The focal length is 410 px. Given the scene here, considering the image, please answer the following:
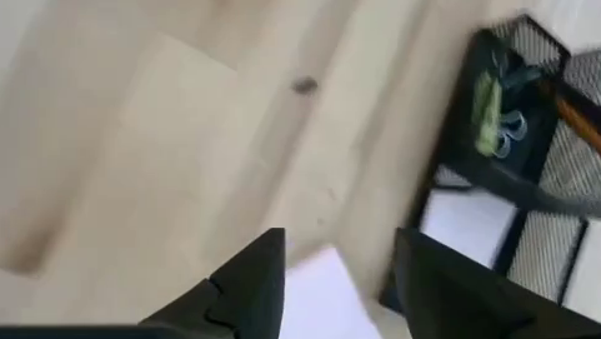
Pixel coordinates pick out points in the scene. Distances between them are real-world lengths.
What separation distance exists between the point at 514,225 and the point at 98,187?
11.96 inches

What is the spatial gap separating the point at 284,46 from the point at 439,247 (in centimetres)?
16.9

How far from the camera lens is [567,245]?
362mm

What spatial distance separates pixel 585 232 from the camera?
373 mm

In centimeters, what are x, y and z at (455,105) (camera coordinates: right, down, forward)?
(10.8, -4.5, 28.4)

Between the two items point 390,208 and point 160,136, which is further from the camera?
point 390,208

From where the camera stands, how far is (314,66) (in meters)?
0.237

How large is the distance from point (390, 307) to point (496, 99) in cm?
15.5

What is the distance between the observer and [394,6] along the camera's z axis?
259 millimetres

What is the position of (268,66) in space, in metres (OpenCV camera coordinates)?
(-0.018, -0.057, 0.225)

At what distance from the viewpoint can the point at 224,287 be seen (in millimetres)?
72

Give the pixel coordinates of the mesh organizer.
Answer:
[574,135]

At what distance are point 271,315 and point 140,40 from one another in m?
0.161

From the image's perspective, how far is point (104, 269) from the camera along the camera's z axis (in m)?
0.195

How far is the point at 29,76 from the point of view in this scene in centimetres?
17.6

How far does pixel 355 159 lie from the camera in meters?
0.254

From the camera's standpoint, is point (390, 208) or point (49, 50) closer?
point (49, 50)

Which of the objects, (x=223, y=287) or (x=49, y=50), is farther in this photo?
(x=49, y=50)
